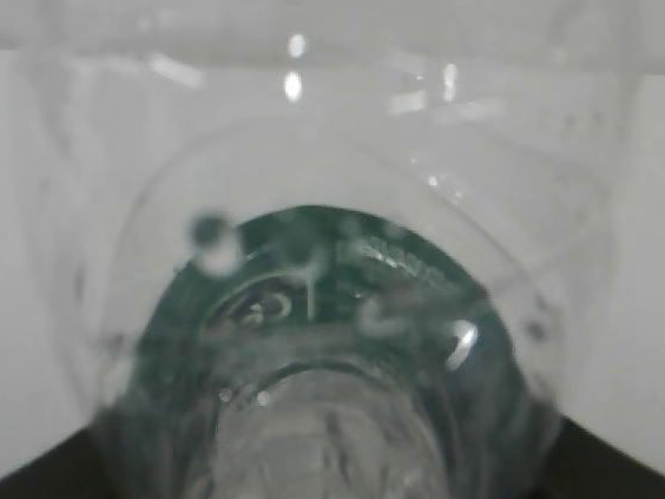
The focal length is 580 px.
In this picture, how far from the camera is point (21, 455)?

0.168 m

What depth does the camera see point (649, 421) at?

0.173 m

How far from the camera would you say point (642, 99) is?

0.324 m

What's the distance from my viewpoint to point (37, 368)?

0.190 m

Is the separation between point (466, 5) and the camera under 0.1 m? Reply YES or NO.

NO

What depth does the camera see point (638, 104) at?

0.319 m

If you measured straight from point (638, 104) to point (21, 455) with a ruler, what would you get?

0.328 m

